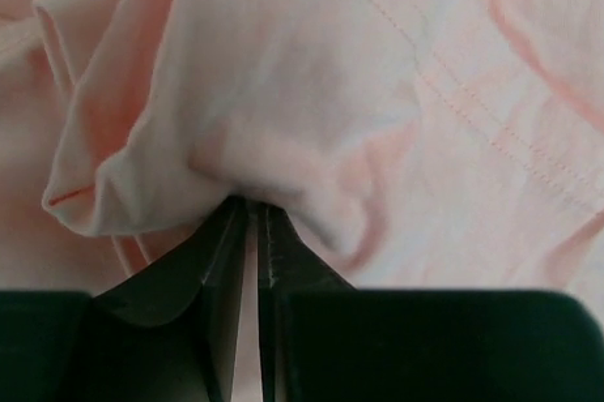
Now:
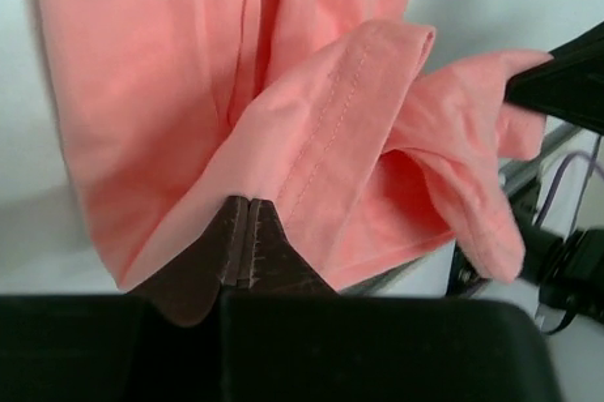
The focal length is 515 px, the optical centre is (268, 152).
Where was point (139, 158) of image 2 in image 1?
out of view
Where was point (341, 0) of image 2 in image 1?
out of view
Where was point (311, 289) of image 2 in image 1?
on the gripper
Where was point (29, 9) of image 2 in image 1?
out of view
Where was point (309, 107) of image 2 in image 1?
out of view
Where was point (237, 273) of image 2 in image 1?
on the gripper
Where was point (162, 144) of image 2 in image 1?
out of view
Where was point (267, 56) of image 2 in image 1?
out of view
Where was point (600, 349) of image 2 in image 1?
out of view
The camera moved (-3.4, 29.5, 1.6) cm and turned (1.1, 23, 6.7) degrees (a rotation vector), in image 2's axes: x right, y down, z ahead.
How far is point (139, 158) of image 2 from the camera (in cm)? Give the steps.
Same point in image 1: out of view, so can't triangulate
Depth ≈ 21.0 cm
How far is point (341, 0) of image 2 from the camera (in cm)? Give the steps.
Same point in image 1: out of view, so can't triangulate
Depth ≈ 25.3 cm
